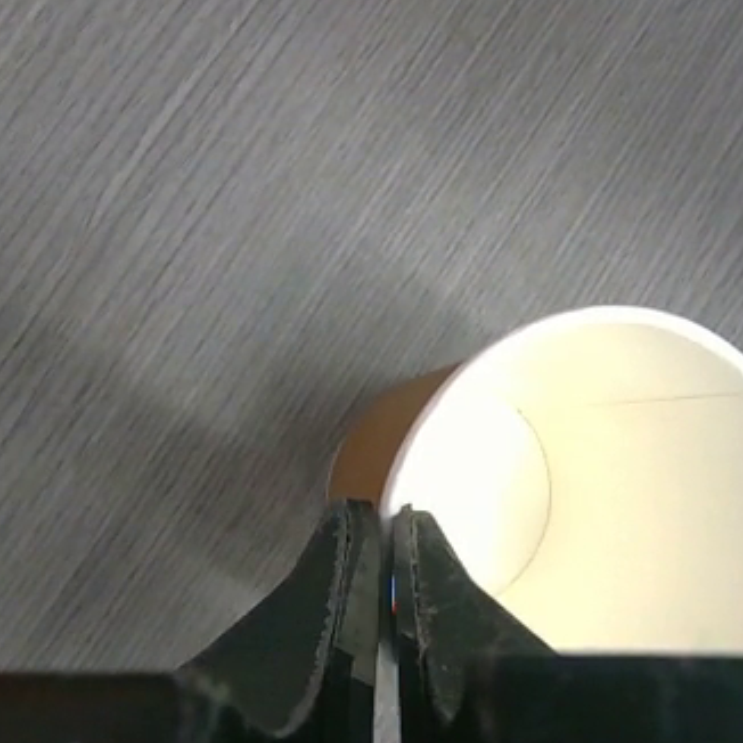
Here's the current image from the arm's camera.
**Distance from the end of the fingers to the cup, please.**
3.2in

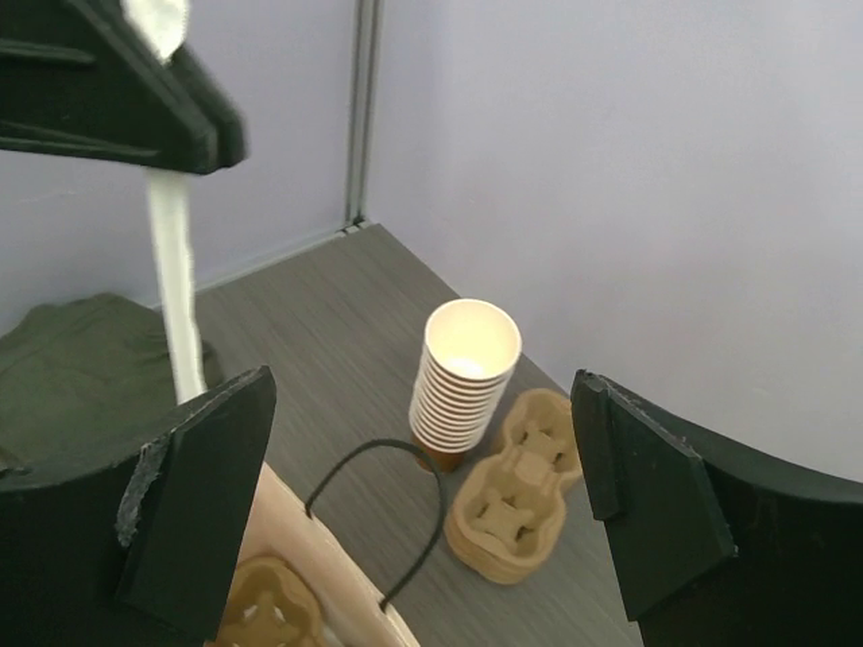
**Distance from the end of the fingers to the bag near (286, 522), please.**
11.8in

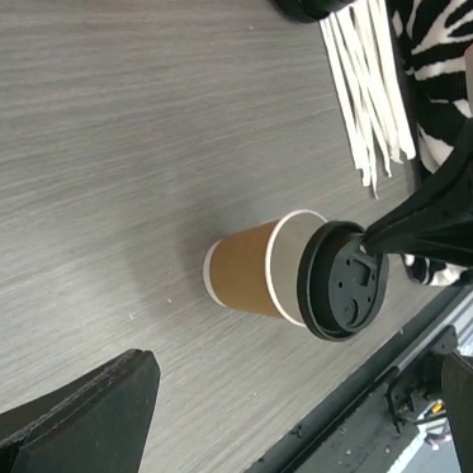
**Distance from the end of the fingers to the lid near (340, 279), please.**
7.6in

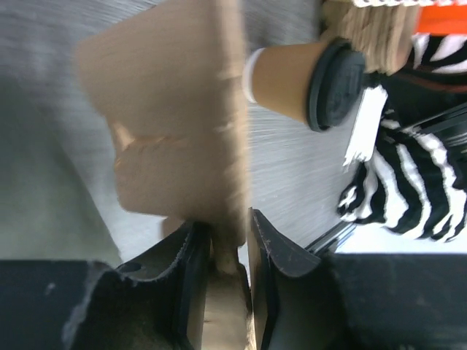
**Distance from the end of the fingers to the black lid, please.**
6.6in

